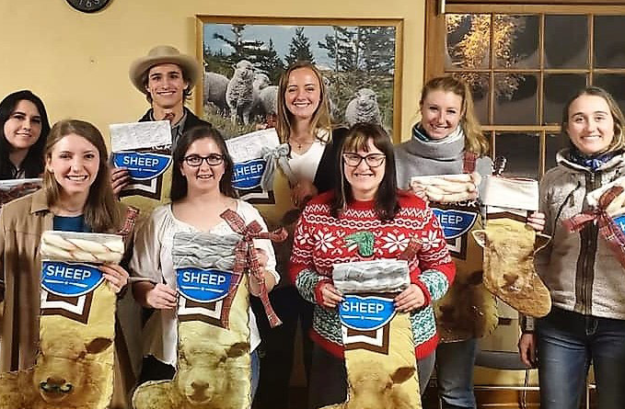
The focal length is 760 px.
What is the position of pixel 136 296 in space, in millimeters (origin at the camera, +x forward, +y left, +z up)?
(1951, 455, -238)

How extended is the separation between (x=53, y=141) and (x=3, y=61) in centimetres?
143

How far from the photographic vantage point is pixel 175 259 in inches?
74.1

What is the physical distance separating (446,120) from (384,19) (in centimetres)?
103

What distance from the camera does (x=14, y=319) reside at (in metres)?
1.89

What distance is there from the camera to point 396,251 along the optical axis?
1.95 metres

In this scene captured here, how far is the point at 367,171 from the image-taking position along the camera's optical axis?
1960mm

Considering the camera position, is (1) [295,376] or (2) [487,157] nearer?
(2) [487,157]

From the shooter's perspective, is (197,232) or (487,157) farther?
(487,157)

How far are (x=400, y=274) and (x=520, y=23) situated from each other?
181cm

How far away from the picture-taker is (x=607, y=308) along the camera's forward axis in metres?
2.03

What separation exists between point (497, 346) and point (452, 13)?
145cm

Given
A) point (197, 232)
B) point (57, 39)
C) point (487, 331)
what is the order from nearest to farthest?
point (197, 232) → point (487, 331) → point (57, 39)

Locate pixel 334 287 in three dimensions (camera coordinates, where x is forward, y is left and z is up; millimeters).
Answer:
(1909, -56, -210)

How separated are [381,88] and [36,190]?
1601 mm

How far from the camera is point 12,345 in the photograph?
1884 mm

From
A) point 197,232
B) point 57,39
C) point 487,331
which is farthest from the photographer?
point 57,39

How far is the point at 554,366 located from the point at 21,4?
2.45 m

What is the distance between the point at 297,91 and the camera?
2297mm

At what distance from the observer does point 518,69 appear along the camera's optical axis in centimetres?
328

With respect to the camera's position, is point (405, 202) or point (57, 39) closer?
point (405, 202)

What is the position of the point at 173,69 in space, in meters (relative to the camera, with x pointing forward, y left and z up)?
(2.39, 0.44, 0.43)

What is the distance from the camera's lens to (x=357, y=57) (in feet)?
10.4
